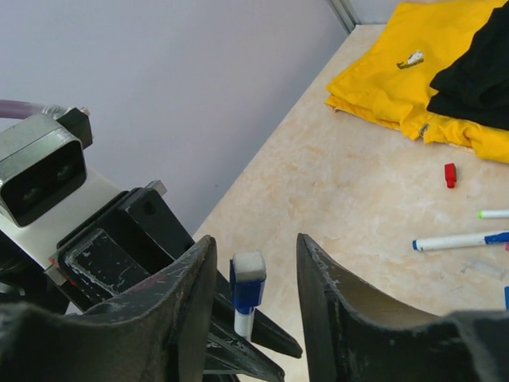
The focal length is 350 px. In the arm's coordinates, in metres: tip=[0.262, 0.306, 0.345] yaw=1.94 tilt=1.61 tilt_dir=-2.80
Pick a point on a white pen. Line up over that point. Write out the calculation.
White pen: pixel (489, 214)
Going straight down, the gripper lands: below the picture
Gap right in the picture ≈ 0.107 m
Gap up in the picture ≈ 0.170 m
Picture right, in the arm's axes = (cos(yaw), sin(yaw)) = (cos(1.94), sin(1.94)) = (-0.361, 0.933)
Picture up, in the arm's axes = (-sin(yaw), cos(yaw)) = (-0.933, -0.361)
Move = gap right × picture right + gap up × picture up = 0.107 × (-0.361, 0.933) + 0.170 × (-0.933, -0.361) = (-0.197, 0.038) m
New position = tip + move = (0.262, 0.306) + (-0.197, 0.038) = (0.065, 0.344) m
Length of the move = √((-0.197)² + 0.038²) = 0.201 m
Lined up before moving (within 0.02 m)? 0.201 ≥ 0.02, so no
